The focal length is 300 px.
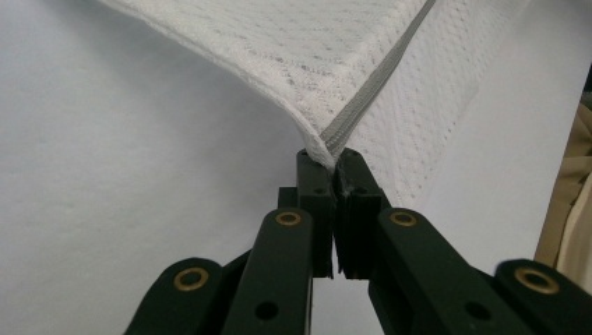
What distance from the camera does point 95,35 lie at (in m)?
0.11

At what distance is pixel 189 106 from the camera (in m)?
0.12

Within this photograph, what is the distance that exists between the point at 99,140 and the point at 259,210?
0.06 m

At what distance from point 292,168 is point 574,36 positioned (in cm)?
29.1

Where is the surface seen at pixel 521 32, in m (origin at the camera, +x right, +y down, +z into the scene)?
(0.169, -0.101, 0.225)

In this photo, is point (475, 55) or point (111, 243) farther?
point (475, 55)

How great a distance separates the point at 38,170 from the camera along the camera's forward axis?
0.316ft

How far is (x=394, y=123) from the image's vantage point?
0.504 ft

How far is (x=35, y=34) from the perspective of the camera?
105 mm

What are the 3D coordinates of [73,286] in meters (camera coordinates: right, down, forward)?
(-0.069, 0.037, 0.093)

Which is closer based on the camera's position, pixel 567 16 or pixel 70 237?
pixel 70 237

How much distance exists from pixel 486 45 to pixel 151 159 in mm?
218

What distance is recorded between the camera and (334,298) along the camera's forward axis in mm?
123

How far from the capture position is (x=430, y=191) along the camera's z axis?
0.15 metres

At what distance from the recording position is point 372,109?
14.6 cm

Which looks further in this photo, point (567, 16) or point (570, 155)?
point (567, 16)

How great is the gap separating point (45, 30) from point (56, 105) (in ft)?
0.09
